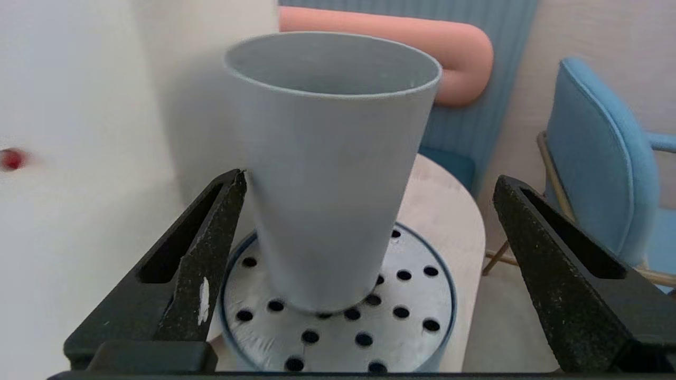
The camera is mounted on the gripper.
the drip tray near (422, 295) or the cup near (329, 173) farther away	drip tray
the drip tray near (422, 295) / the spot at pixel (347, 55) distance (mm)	125
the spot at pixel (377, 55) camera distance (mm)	150
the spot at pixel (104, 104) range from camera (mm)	112
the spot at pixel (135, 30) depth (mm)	110
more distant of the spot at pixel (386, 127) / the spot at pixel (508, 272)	spot at pixel (508, 272)
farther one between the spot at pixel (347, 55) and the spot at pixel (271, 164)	spot at pixel (347, 55)
